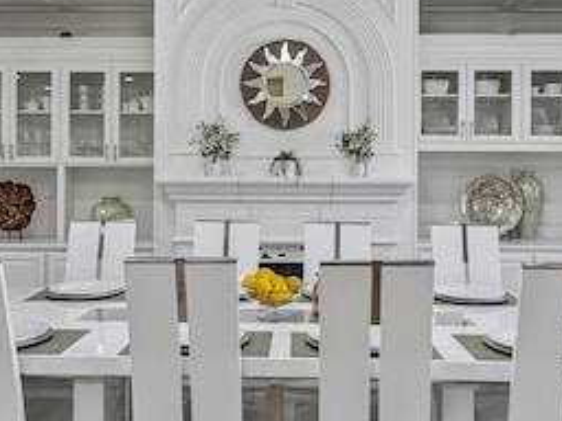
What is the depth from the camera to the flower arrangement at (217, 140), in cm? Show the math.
Opposite edges: (191, 139), (239, 139)
Physical size across the view ≈ 30.3 cm
Apparent size = 239 - 191 = 48 px
Focal length ≈ 780 px
Depth = focal length × physical size / apparent size = 780 × 30.3 / 48 = 492.4 cm
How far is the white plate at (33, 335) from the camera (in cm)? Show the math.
Opposite edges: (13, 335), (53, 335)
Physical size across the view ≈ 12.3 cm
Apparent size = 53 - 13 = 40 px
Depth = focal length × physical size / apparent size = 780 × 12.3 / 40 = 239.8 cm
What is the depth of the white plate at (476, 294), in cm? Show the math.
Opposite edges: (434, 294), (508, 294)
Physical size across the view ≈ 29.3 cm
Apparent size = 508 - 434 = 74 px
Depth = focal length × physical size / apparent size = 780 × 29.3 / 74 = 308.8 cm
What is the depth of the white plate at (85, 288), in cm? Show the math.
Opposite edges: (47, 291), (124, 288)
Physical size across the view ≈ 31.9 cm
Apparent size = √((124 - 47)² + (291 - 288)²) = 77 px
Depth = focal length × physical size / apparent size = 780 × 31.9 / 77 = 323.1 cm
